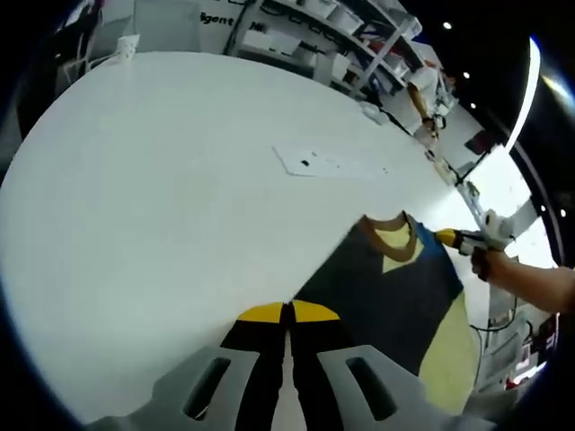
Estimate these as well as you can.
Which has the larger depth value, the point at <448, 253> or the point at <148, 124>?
The point at <448, 253>.
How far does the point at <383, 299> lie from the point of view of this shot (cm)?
15.7 centimetres.
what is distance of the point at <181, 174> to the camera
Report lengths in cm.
14.5 centimetres.
